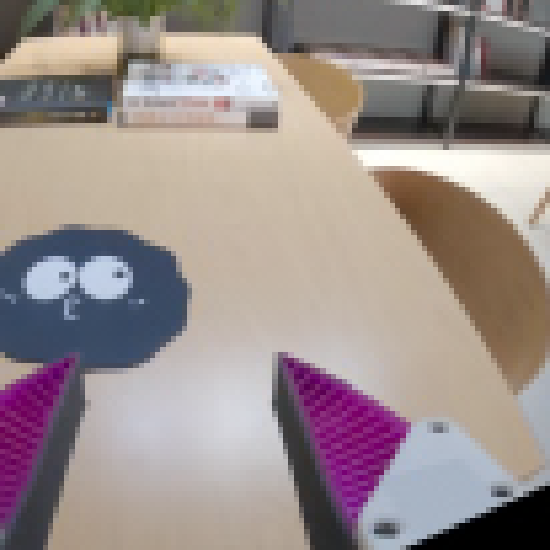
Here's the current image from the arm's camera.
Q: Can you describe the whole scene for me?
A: A gripper with two purple and dark grey fingers reaches over a light wooden table, near a dark, wavy-edged flat shape with a cartoon face. Books and a potted plant sit toward the far end of the table. Curved wooden chairs stand along the right side, with shelves in the background.
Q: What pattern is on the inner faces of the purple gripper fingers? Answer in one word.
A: Stripes
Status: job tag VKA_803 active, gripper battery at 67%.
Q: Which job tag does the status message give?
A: VKA_803
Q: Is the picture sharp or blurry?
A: The picture is blurry and low in resolution, so fine details such as the book lettering are hard to read.
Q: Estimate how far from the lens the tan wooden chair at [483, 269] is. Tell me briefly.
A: Roughly 0.685 metres from the viewpoint.
